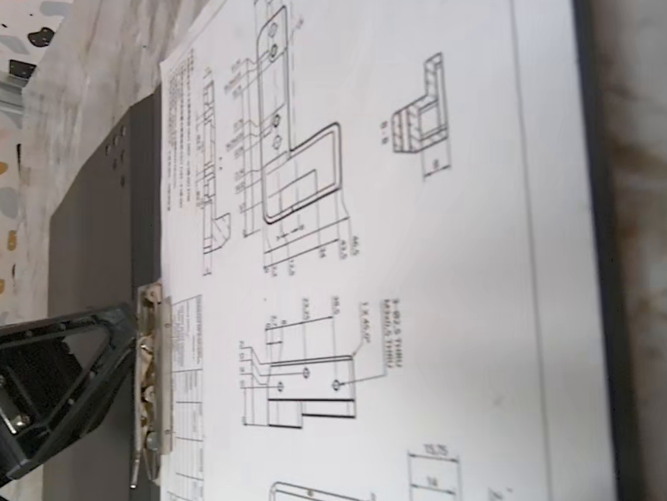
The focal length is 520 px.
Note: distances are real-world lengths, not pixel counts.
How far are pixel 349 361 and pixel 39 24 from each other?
0.595 metres

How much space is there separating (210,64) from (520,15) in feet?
0.522

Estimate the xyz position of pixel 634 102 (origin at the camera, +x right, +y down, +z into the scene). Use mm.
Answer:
(57, -25, 108)

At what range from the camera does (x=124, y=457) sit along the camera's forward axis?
28.1cm

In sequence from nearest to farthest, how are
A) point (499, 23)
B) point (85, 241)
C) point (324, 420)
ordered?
point (499, 23) → point (324, 420) → point (85, 241)

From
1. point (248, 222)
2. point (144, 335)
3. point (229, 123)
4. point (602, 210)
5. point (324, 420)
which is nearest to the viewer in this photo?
point (602, 210)

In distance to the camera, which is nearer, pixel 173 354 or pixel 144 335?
pixel 173 354

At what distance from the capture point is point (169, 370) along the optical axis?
0.248m

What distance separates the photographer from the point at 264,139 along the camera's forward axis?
20.4cm

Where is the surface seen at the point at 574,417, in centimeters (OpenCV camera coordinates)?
(4.8, 3.2, 10.4)

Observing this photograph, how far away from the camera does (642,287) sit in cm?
10.1

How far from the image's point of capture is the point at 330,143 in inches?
6.80

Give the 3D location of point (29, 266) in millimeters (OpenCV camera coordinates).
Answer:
(-331, 19, 552)

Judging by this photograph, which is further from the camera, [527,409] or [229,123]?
[229,123]

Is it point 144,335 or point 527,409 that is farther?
point 144,335

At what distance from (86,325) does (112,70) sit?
19.7 centimetres

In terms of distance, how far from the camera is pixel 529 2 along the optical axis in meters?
0.127

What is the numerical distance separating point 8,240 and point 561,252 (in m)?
0.746

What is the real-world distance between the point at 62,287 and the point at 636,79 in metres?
0.430

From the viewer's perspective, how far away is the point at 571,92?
0.380ft

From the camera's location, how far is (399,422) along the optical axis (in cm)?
13.6

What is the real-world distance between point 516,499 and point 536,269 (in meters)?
0.047

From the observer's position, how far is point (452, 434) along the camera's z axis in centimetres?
12.3
